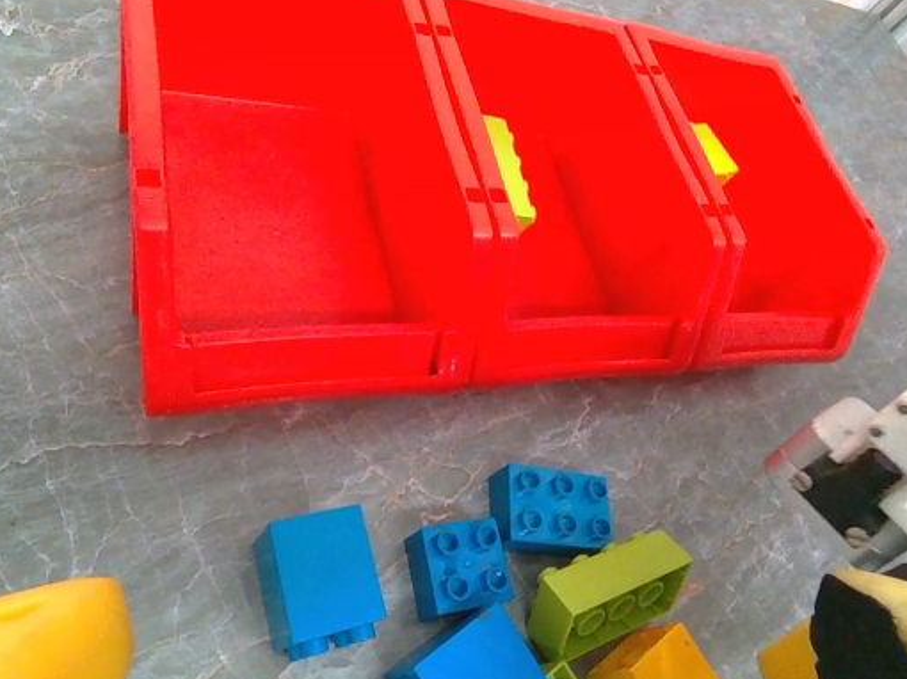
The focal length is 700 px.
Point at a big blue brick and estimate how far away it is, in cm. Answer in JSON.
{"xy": [321, 591], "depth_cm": 22.4}
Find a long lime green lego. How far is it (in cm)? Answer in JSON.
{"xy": [605, 594], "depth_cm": 25.9}
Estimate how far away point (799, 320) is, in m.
0.364
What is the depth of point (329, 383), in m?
0.256
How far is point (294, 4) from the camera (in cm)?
29.4
